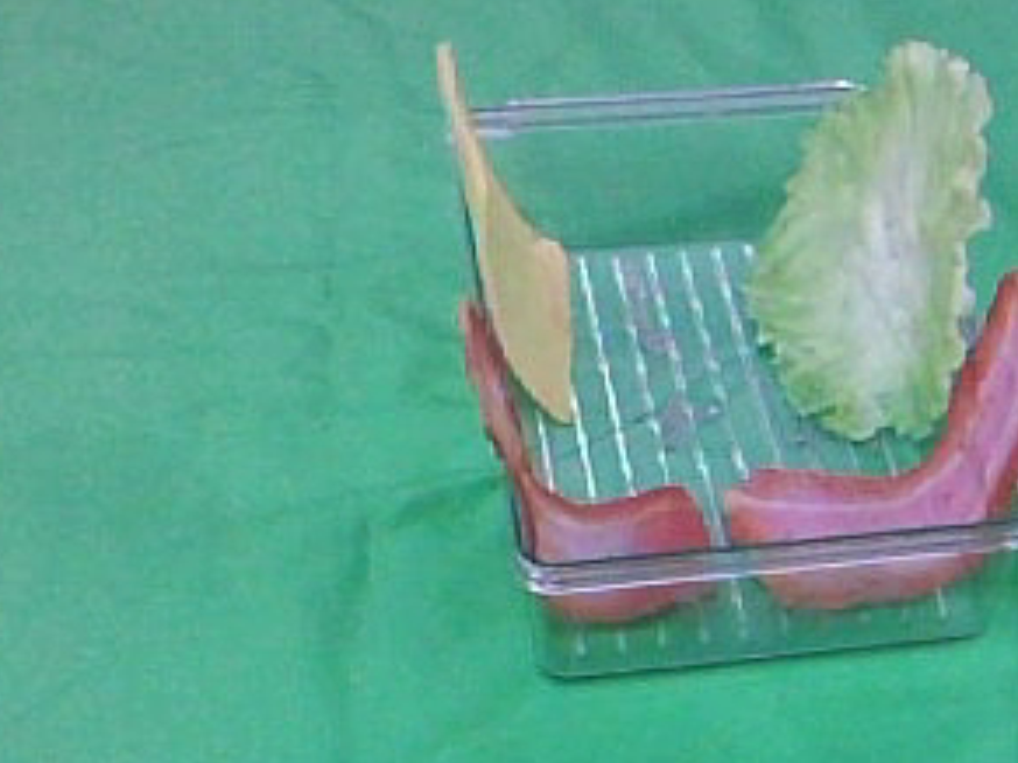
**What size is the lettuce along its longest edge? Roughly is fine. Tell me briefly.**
Estimated 11 cm.

